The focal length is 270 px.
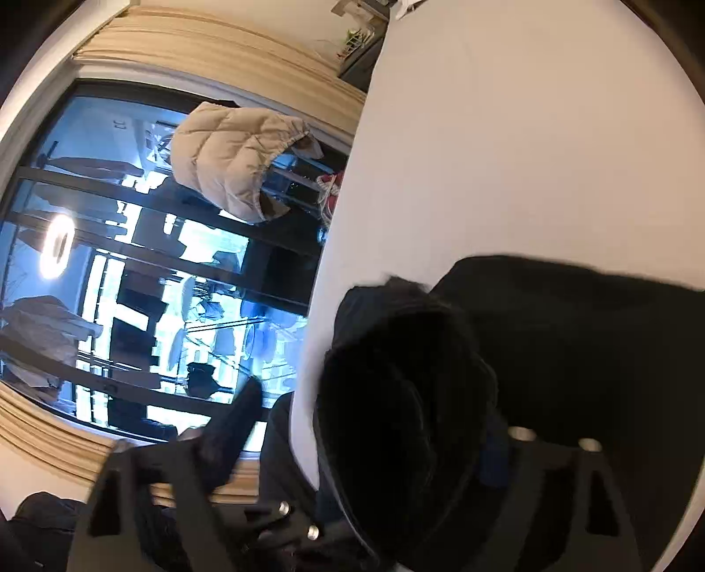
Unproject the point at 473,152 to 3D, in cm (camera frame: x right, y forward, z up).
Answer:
(12.0, 23.1, 15.4)

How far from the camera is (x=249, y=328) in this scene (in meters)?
2.502

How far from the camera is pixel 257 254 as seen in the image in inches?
55.45

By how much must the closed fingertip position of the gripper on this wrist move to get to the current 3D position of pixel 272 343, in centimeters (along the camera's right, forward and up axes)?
(-86.5, 248.9, -39.5)

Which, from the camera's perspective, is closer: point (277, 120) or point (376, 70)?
point (376, 70)

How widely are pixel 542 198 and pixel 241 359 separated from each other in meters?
2.717

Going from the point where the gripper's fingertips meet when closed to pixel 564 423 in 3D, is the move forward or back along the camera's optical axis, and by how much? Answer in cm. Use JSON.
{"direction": "back", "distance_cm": 2.4}

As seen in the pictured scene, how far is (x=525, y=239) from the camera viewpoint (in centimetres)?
17.1

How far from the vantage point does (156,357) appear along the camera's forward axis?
194.5 cm

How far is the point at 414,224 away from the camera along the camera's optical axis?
11.18 inches

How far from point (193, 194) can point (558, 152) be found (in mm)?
1586

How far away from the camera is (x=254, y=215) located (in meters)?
1.111

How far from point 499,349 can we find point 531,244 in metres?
0.083

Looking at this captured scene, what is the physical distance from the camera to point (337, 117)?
1.408 meters

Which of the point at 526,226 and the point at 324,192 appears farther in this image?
the point at 324,192

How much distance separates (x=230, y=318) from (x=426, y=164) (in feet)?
8.202

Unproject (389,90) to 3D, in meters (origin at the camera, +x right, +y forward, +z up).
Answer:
(0.070, 0.454, 0.458)

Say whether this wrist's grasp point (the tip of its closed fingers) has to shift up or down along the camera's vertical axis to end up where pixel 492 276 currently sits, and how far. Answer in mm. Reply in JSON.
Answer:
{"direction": "up", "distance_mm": 55}

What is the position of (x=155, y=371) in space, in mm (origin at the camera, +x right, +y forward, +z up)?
(-1858, 1911, -643)

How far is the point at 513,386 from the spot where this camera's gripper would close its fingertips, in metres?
0.094

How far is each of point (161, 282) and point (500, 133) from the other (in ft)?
8.780

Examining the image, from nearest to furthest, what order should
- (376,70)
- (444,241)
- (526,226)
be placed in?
1. (526,226)
2. (444,241)
3. (376,70)

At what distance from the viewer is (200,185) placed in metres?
0.971

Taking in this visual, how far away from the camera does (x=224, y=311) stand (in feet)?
7.755

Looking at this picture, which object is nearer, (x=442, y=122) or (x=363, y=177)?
(x=442, y=122)

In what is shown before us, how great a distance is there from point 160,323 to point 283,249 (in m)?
1.569

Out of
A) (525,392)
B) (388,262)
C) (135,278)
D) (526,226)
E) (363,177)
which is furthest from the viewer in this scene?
(135,278)
